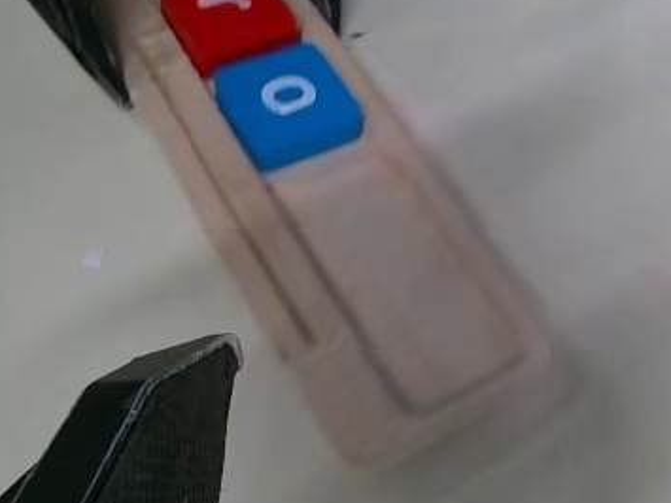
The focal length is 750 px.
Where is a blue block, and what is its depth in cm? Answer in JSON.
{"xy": [288, 106], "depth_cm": 20.6}
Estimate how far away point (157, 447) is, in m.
0.073
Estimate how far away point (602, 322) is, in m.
0.199
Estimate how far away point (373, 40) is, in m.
0.231
